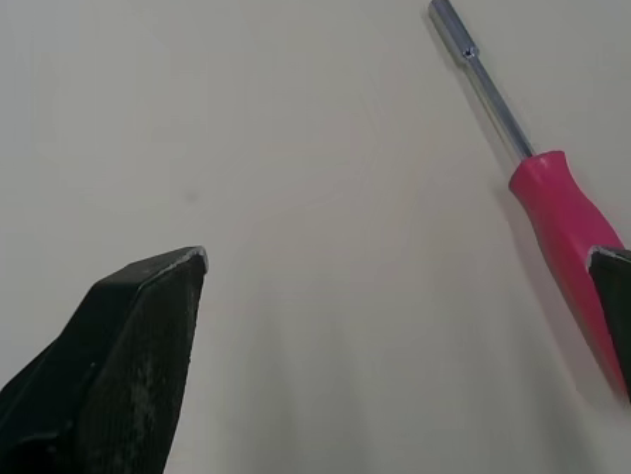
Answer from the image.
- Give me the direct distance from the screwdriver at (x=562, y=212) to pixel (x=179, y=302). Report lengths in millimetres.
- Estimated: 132 mm.
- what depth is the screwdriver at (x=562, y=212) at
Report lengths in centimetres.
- Approximately 17.3 cm.
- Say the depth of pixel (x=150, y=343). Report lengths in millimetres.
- About 76 mm from the camera.
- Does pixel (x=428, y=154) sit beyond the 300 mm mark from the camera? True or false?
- False
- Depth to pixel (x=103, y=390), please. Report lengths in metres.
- It's roughly 0.063 m from the lens.
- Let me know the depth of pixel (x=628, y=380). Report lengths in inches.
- Looks like 3.4 in.
